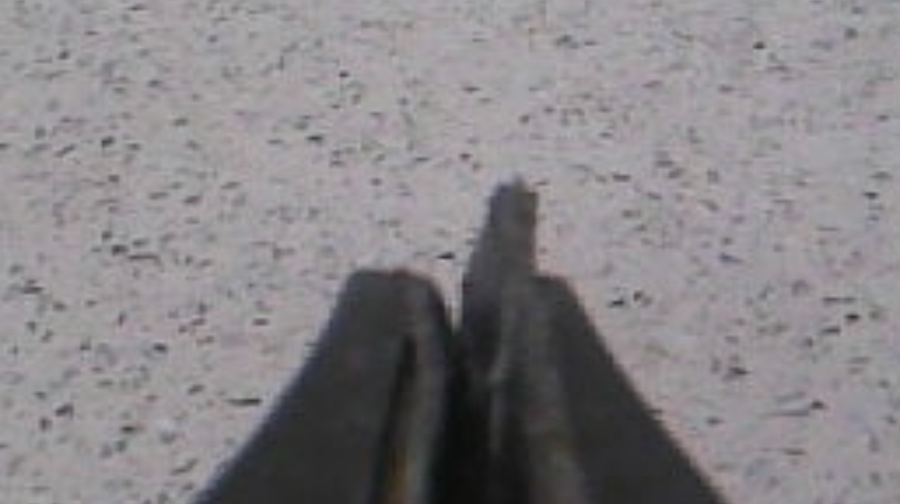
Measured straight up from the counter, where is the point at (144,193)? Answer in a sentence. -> Relative to the counter, the height of the point at (144,193) is 0.0 centimetres.
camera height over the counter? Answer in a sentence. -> The camera is 14.9 centimetres above the counter.
